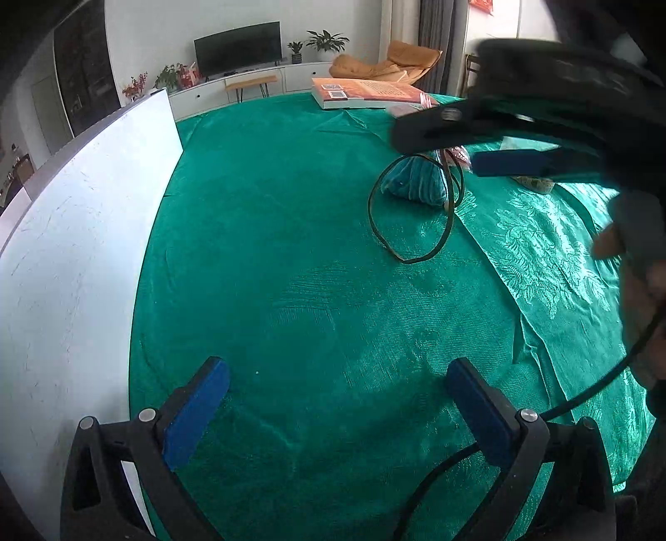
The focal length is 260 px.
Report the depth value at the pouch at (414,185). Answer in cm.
About 16.8 centimetres from the camera.

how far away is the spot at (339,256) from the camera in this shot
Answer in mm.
It's roughly 149 millimetres from the lens.

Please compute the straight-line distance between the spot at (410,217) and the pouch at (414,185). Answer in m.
I get 0.024 metres.

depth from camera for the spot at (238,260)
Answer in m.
Maybe 0.148 metres.

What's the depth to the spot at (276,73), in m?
Depth: 1.802 metres.

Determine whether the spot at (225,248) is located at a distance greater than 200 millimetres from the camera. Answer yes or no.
no

